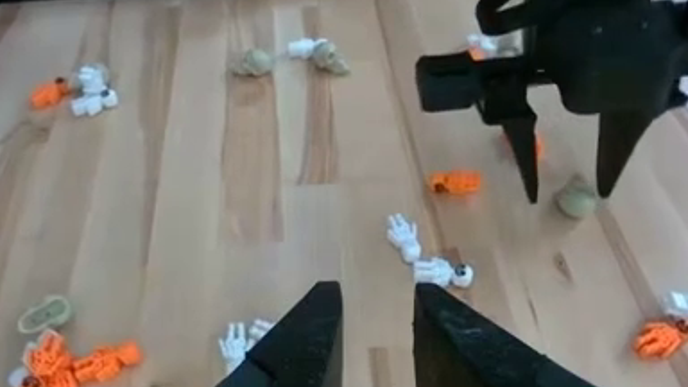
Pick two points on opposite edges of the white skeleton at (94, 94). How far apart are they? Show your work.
Actual span ~ 3.9 cm
Opposite edges: (94, 65), (94, 113)
Apparent span = 113 - 65 = 48 px
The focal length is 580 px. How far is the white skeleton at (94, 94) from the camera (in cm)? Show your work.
Depth = focal length * actual span / apparent span = 580 * 3.9 / 48 = 47.1 cm
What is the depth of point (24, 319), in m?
0.315
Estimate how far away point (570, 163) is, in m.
0.416
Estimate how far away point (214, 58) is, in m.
0.508
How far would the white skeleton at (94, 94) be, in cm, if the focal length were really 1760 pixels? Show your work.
Depth = focal length * actual span / apparent span = 1760 * 3.9 / 48 = 143.0 cm
